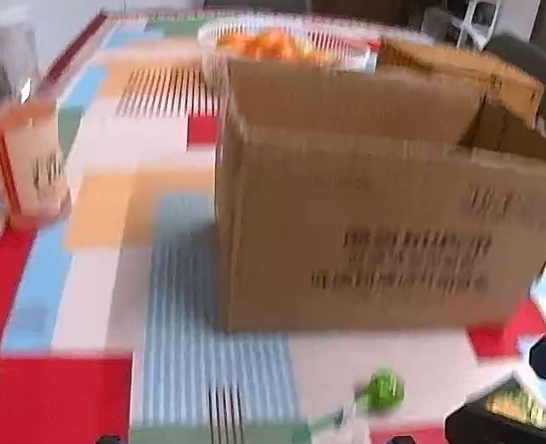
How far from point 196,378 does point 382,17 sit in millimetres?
2654

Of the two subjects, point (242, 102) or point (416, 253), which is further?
point (242, 102)

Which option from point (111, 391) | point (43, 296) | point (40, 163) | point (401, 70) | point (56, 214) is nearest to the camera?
point (111, 391)

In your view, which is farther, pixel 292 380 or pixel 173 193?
pixel 173 193

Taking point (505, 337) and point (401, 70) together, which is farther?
point (401, 70)

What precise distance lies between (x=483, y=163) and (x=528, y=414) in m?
0.18

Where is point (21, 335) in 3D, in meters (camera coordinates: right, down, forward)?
(-0.182, 0.076, 0.311)

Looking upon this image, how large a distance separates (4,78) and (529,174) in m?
0.38

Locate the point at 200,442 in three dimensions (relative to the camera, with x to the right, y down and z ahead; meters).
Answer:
(-0.043, 0.129, 0.264)

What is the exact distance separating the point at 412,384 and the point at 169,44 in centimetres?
82.4

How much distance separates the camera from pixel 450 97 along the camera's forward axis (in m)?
0.39

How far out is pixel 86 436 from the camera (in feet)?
0.84

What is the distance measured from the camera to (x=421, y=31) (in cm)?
239.8

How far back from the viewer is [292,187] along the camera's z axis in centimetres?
26.2

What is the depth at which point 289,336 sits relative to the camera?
0.34 metres

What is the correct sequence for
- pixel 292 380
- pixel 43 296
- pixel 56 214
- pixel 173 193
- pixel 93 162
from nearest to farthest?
1. pixel 292 380
2. pixel 43 296
3. pixel 56 214
4. pixel 173 193
5. pixel 93 162

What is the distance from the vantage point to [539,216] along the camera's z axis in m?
0.29

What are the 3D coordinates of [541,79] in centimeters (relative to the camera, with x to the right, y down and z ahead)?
(55.8, -32.5, 89.0)

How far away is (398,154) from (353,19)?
2.56 meters

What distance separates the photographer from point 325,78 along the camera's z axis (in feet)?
1.23

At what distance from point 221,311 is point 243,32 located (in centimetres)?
59.5

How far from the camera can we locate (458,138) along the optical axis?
41.8 cm

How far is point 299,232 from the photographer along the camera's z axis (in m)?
0.28
